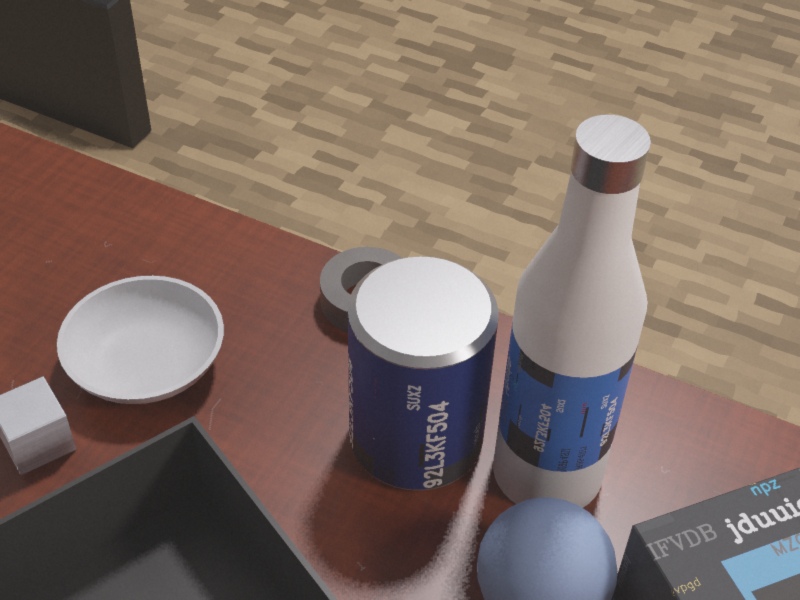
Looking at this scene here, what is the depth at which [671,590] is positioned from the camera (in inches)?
20.57

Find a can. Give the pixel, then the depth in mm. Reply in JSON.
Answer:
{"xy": [419, 371], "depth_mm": 560}

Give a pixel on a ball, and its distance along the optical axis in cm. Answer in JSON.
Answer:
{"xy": [546, 554], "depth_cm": 53.9}

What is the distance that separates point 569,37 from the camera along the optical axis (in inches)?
82.89

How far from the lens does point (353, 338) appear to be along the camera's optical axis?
0.576m

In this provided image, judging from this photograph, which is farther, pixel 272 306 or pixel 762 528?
pixel 272 306

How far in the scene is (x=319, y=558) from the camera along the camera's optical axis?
608mm

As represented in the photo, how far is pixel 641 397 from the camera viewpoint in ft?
2.245

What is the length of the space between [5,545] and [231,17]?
1.690 m

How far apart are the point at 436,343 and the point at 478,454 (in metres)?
0.106

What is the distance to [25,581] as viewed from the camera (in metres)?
0.583

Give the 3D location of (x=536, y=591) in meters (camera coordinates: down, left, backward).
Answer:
(0.132, -0.062, -0.537)

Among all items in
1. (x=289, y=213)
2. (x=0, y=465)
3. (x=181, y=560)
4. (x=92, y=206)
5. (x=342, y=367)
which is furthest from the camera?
(x=289, y=213)

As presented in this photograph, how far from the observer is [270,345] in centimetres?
70.5

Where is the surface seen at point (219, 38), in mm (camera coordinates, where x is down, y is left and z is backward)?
(-458, 316, -2079)

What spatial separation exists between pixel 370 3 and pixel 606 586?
1757 mm

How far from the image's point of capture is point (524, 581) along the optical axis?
1.768ft

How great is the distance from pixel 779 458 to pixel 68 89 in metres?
1.449

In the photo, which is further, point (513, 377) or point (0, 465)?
point (0, 465)
